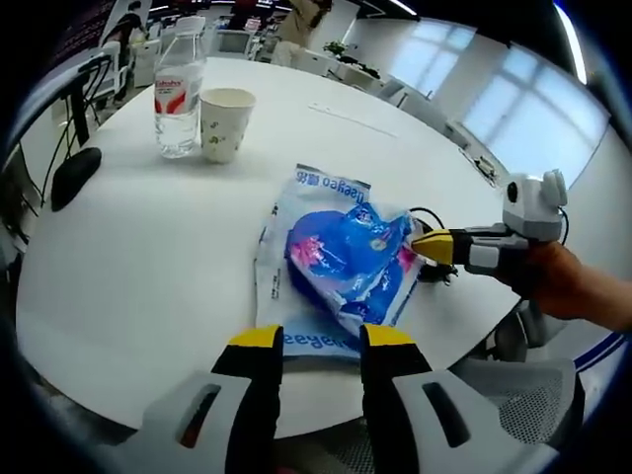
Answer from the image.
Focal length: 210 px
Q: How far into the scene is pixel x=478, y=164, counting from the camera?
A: 120.0 centimeters
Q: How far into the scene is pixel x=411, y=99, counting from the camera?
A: 138.4 centimeters
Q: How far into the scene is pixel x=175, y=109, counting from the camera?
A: 14.7 centimeters
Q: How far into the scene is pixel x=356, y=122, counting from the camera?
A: 49.6 centimeters
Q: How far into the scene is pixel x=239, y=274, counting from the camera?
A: 15.9 centimeters
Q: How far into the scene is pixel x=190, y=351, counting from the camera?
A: 10.8 centimeters
